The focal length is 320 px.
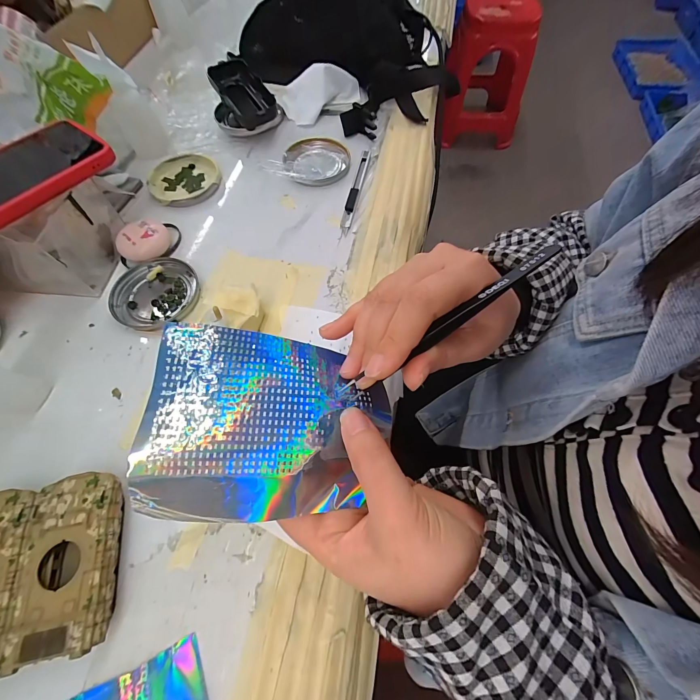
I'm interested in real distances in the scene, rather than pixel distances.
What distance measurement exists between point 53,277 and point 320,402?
0.298m

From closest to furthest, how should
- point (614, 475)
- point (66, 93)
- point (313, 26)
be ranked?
point (614, 475) → point (66, 93) → point (313, 26)

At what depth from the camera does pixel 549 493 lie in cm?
20.3

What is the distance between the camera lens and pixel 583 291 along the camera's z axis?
22.4 centimetres

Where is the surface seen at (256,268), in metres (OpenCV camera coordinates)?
(-0.094, -0.082, 0.325)

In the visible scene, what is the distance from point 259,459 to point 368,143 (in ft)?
1.370

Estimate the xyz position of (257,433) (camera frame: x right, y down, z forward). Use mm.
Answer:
(-46, 41, 159)

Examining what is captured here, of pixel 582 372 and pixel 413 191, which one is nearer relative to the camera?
pixel 582 372

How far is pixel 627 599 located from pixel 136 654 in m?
0.268

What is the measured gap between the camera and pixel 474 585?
4.91 inches

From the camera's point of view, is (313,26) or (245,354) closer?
(245,354)

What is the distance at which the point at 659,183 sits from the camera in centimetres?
21.1

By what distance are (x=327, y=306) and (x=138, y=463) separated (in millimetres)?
197

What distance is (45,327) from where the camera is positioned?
0.298m

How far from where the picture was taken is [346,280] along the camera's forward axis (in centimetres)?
31.5

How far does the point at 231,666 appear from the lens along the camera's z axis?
7.42 inches

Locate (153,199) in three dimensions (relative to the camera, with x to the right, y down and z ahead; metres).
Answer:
(-0.223, -0.171, 0.366)

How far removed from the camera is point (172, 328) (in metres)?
0.163

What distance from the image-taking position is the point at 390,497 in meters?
0.145

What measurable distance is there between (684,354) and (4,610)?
370 mm

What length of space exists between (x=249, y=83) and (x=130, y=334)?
0.367 meters

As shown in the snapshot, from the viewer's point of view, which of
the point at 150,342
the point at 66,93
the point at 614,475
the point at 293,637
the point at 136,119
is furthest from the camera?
the point at 136,119

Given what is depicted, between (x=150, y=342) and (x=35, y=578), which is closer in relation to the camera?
(x=35, y=578)
